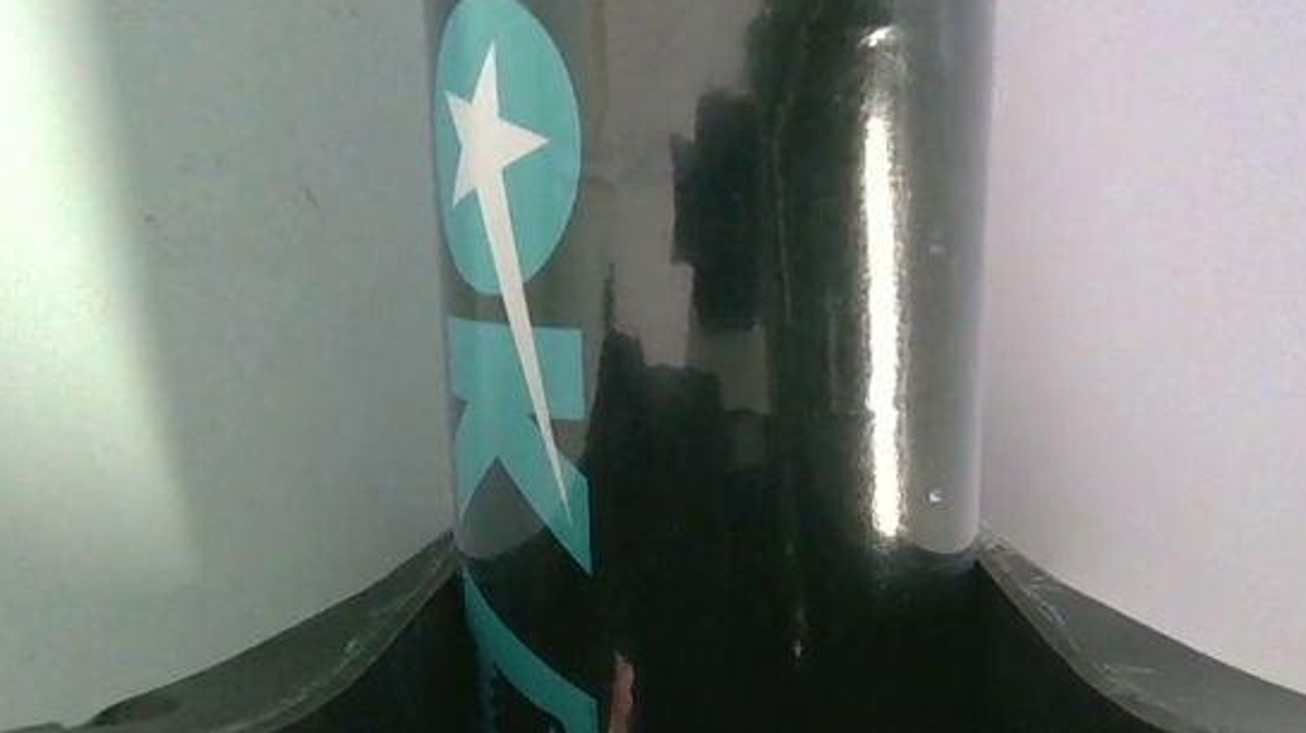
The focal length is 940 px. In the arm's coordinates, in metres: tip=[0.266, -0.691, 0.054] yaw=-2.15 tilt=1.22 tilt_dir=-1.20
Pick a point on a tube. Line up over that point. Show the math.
Tube: pixel (710, 37)
Spot straight below the gripper: (595, 506)
Gap right in the picture ≈ -0.049 m, ignoring height (the point only appears right of the landing spot because of the viewpoint)
Gap up in the picture ≈ 0.054 m
Picture right, in the arm's axes = (cos(yaw), sin(yaw)) = (cos(-2.15), sin(-2.15)) = (-0.547, -0.837)
Picture up, in the arm's axes = (-sin(yaw), cos(yaw)) = (0.837, -0.547)
Move = gap right × picture right + gap up × picture up = -0.049 × (-0.547, -0.837) + 0.054 × (0.837, -0.547) = (0.072, 0.011) m
New position = tip + move = (0.266, -0.691) + (0.072, 0.011) = (0.338, -0.680) m
Distance to move = √(0.072² + 0.011²) = 0.073 m
Lined up before moving (within 0.02 m)? 0.073 ≥ 0.02, so no
